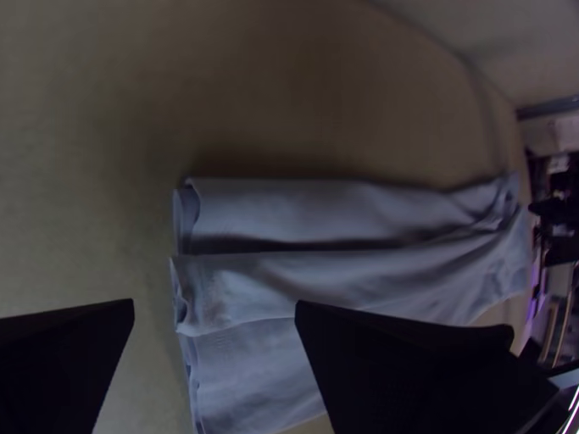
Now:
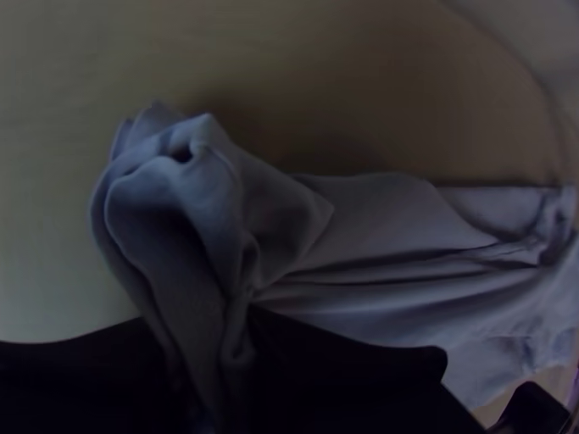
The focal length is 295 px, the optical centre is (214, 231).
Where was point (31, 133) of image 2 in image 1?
[4, 187]
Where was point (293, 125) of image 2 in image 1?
[227, 150]
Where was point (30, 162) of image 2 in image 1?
[10, 214]
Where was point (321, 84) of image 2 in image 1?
[248, 107]
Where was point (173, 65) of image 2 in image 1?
[120, 108]
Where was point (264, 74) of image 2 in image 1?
[198, 106]
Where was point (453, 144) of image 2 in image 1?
[368, 137]
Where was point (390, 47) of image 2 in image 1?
[309, 56]
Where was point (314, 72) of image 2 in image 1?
[241, 97]
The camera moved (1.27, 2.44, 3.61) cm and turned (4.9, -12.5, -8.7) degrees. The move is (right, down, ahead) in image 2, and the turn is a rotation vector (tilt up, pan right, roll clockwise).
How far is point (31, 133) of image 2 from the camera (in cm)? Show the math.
Match in image 1: (4, 187)
Lens distortion: too large to triangulate
Depth by eye ≈ 13.2 cm
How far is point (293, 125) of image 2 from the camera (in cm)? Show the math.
Match in image 1: (227, 150)
Lens distortion: too large to triangulate
Depth by eye ≈ 14.2 cm
